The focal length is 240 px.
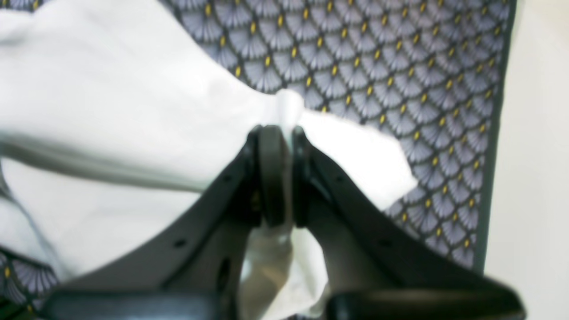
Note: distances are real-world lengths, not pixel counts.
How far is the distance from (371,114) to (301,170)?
0.149 m

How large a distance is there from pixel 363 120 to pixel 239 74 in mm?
111

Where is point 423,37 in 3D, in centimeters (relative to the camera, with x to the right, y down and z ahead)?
(14.0, -12.4, 24.4)

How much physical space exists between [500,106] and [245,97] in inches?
10.95

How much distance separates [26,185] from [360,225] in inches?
7.06

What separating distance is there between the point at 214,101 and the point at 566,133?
41.8cm

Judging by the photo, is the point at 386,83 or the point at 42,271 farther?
the point at 386,83

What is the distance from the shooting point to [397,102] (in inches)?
8.92

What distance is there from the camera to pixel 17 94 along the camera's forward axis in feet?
0.439

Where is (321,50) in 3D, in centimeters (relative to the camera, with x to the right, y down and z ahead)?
(3.1, -9.5, 21.0)

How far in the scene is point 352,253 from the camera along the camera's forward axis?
0.064m

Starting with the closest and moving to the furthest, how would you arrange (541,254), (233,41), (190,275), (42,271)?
1. (190,275)
2. (42,271)
3. (233,41)
4. (541,254)

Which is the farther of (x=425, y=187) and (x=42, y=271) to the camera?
(x=425, y=187)

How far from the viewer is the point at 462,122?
0.801 ft

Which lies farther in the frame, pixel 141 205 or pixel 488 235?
pixel 488 235

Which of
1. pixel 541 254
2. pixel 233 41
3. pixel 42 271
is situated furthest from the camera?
pixel 541 254

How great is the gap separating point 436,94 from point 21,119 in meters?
0.317

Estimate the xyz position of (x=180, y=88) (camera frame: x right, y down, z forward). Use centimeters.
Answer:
(-7.0, -4.8, 16.2)

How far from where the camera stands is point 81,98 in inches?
5.68

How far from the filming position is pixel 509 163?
259 mm

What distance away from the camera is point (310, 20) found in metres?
0.210

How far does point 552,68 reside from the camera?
30.3 centimetres

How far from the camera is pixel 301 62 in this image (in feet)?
0.666
